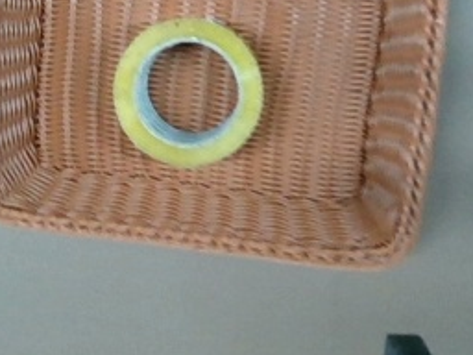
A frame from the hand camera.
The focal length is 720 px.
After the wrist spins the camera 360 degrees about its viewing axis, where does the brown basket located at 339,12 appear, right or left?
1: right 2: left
1
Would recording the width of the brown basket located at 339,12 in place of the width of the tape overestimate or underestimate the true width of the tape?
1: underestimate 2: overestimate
2
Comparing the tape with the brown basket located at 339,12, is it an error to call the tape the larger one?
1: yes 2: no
1
